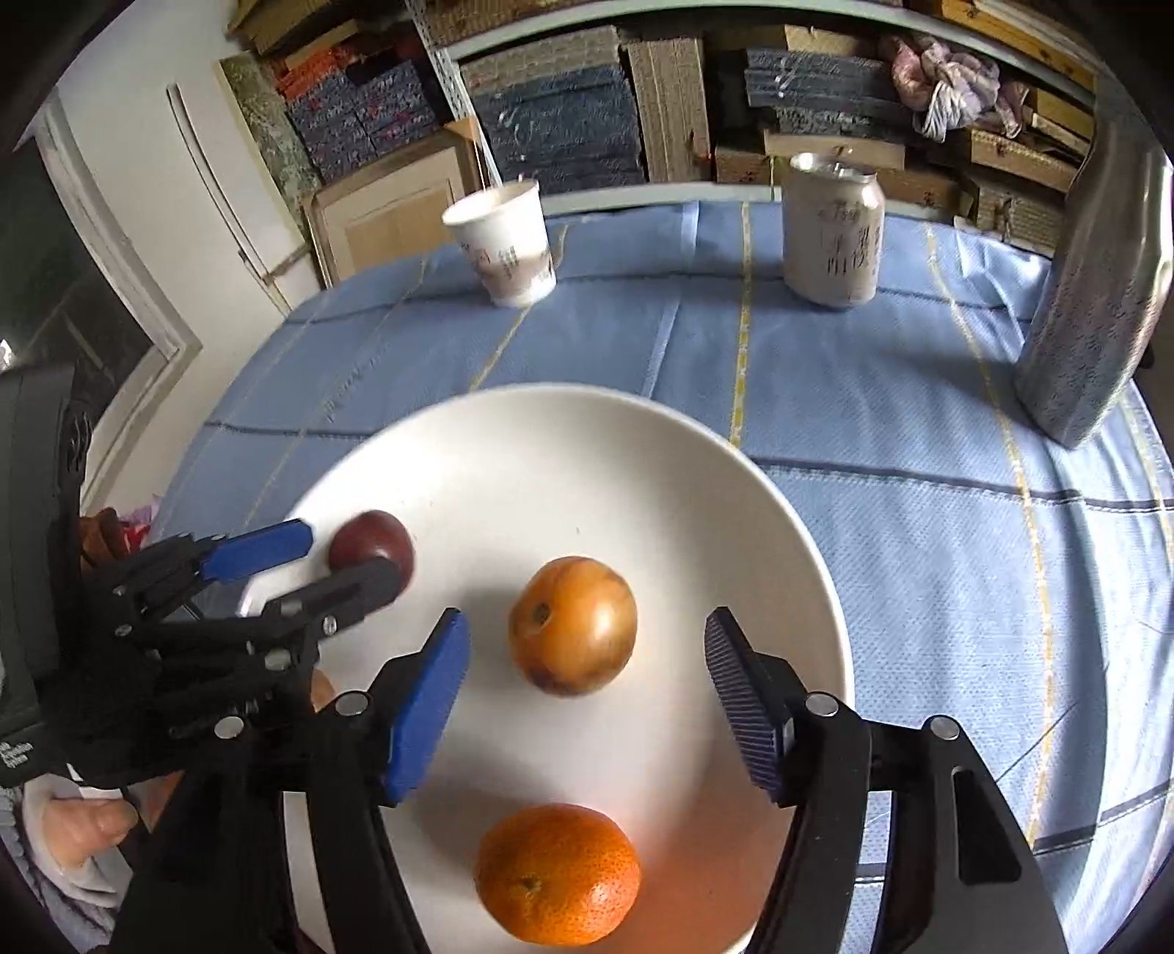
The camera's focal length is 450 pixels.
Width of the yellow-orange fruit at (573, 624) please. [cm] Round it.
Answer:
about 4 cm
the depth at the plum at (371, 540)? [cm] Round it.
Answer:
about 16 cm
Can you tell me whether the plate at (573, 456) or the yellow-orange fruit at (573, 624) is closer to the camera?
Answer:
the yellow-orange fruit
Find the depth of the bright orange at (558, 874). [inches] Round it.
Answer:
about 3 in
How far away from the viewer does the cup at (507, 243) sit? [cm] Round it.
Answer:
about 27 cm
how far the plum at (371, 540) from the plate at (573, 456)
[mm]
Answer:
about 91 mm
